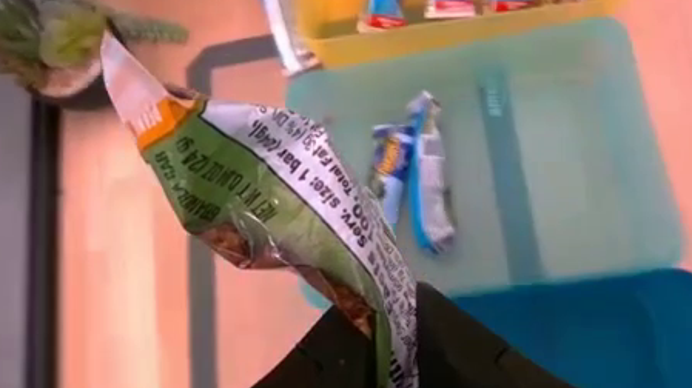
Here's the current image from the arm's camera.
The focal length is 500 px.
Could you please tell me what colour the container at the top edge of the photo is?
Yellow.
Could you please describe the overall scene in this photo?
A green and white snack bar wrapper is held up close to the camera by dark gripper fingers. Behind it, a pale green tray holds a couple of small wrapped items, with a yellow container above it and a blue one below. A potted plant sits in the upper left corner on a light wood-toned surface.
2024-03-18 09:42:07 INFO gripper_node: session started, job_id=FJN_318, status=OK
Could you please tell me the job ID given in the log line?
FJN_318
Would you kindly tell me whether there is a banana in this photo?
No, there isn't.
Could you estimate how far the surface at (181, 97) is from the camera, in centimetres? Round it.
8 centimetres
